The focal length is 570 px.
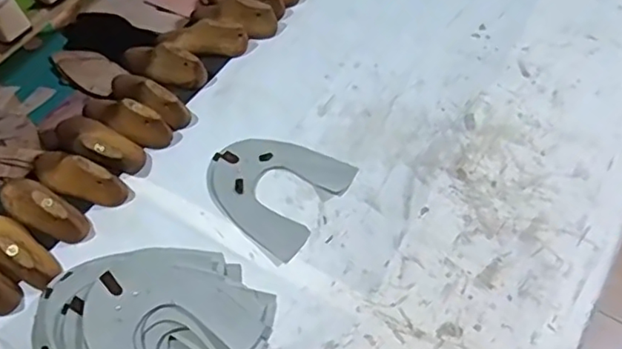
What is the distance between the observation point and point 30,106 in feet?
3.374

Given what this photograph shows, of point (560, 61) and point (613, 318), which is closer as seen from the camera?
point (560, 61)

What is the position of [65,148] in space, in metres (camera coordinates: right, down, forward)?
(-0.325, -0.034, 0.760)

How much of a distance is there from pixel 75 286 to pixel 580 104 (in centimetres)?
68.1

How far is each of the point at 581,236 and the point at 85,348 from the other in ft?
1.823

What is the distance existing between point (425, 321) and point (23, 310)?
459mm

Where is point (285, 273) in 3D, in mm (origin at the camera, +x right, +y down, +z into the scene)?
(-29, 115, 667)

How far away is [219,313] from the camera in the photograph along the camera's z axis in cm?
61.1

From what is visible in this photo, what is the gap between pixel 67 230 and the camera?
69.0 cm

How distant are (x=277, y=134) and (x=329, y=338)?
0.966 feet

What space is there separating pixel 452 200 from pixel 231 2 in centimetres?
44.8

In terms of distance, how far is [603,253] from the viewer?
25.72 inches

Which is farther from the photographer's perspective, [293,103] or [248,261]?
[293,103]

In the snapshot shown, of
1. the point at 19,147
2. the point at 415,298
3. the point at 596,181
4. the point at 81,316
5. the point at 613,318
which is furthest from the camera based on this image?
the point at 613,318

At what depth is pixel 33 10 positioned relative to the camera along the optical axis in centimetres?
81.0

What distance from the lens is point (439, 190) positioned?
71.8 centimetres

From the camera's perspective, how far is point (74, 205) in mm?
734

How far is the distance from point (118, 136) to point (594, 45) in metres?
0.695

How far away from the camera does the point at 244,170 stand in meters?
0.750

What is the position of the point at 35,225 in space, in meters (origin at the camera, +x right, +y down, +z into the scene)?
(-0.338, 0.063, 0.703)

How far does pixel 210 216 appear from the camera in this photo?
0.715m

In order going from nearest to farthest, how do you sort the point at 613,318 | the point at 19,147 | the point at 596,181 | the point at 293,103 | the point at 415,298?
the point at 415,298 → the point at 596,181 → the point at 293,103 → the point at 19,147 → the point at 613,318

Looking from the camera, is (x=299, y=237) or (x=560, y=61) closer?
(x=299, y=237)
